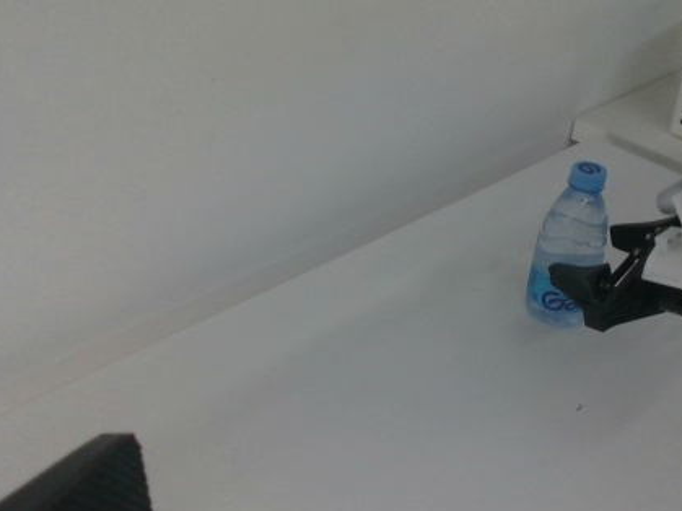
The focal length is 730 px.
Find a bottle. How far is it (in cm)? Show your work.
Pixel: (572, 238)
Opposite edges: (549, 323), (595, 164)
Apparent size = √((595 − 549)² + (323 − 164)²) = 166 px
Actual size ≈ 15.4 cm
Depth = focal length × actual size ÷ apparent size = 730 × 15.4 ÷ 166 = 67.7 cm
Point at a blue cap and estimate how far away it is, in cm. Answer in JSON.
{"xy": [590, 171], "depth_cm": 64.3}
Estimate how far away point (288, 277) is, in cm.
82.3
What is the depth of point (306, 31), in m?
0.677
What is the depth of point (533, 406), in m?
0.628
